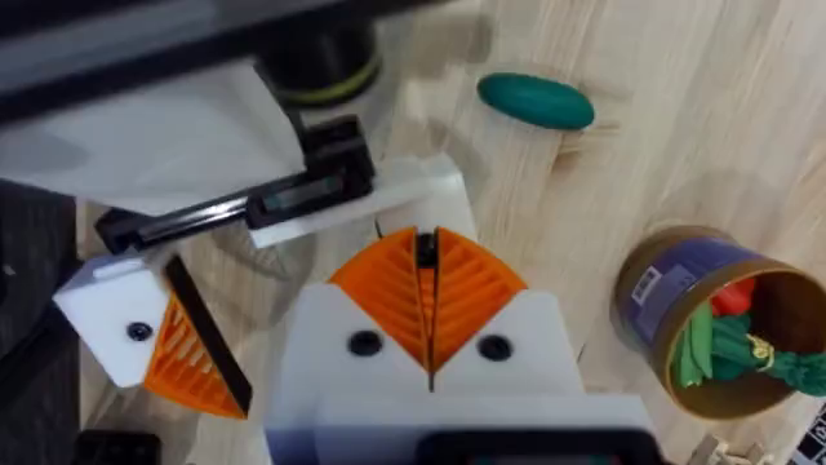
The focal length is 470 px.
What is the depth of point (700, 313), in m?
0.36
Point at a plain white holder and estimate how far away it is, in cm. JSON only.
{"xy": [420, 194], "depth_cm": 19.1}
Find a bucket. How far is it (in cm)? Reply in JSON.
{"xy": [697, 322], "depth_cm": 35.9}
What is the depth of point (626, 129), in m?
0.39
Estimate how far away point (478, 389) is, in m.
0.14
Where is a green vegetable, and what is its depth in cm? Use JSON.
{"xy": [536, 100], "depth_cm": 33.7}
